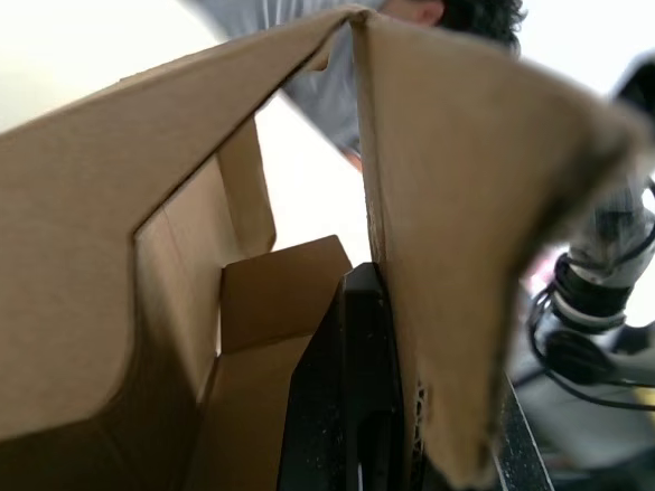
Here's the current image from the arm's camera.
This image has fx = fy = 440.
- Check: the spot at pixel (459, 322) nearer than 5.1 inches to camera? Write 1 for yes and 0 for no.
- 1
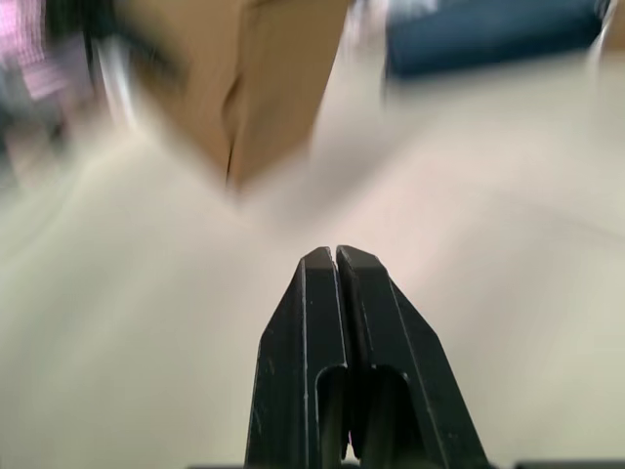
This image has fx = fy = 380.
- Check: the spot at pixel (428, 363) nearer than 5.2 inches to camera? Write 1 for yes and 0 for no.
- 1
